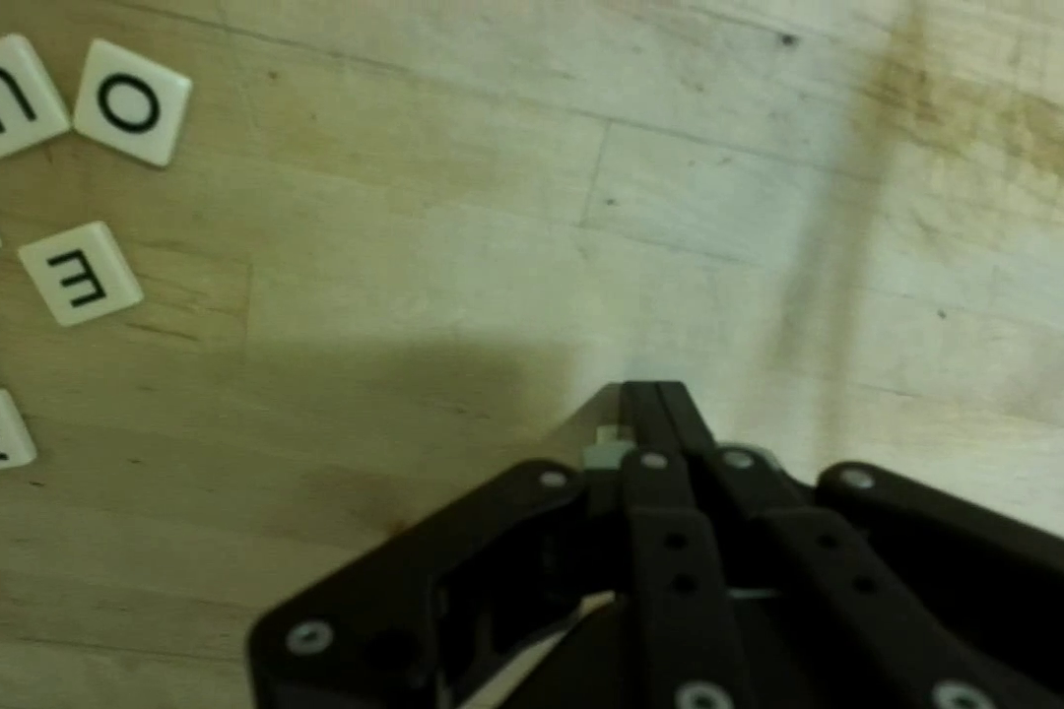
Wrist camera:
What's the grasp width for the letter tile @ (81, 273)? Give it in cm. Round it. Leave out the unit.
2

the depth at the counter @ (434, 226)? Give it in cm. Round it. Leave out the unit.
16

Guess how far the letter tile @ (81, 273) is from the lens. Give it in cm. Round it. Leave out the unit.
15

how far the letter tile @ (81, 273) from the counter @ (434, 226)
Give it in cm. Round it. Leave out the unit.
8

